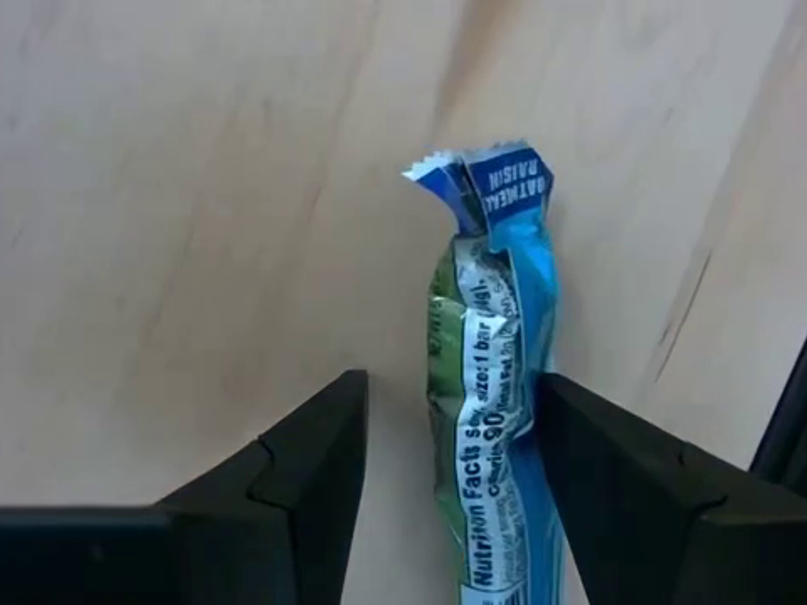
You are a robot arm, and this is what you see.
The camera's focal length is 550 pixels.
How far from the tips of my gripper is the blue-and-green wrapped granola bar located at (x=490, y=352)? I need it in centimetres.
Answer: 2.6 centimeters
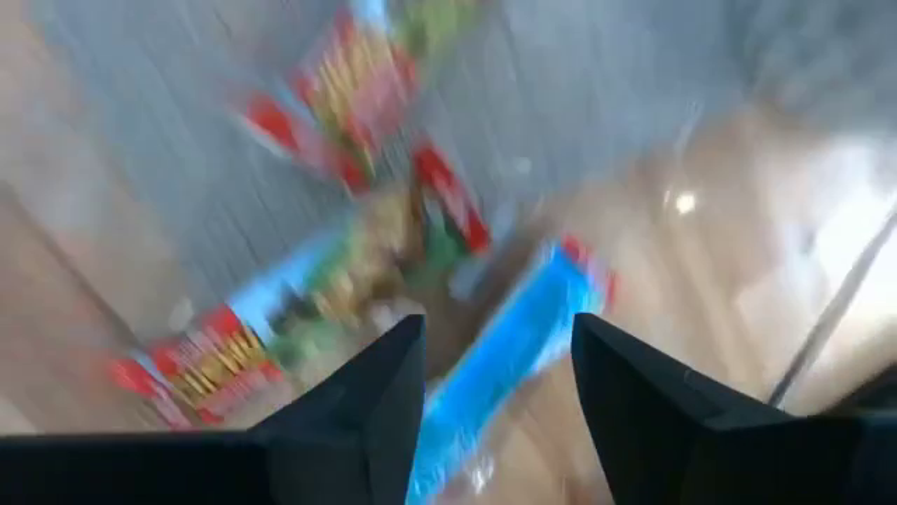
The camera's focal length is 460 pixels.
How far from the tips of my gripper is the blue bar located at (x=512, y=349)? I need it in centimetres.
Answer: 6.0 centimeters
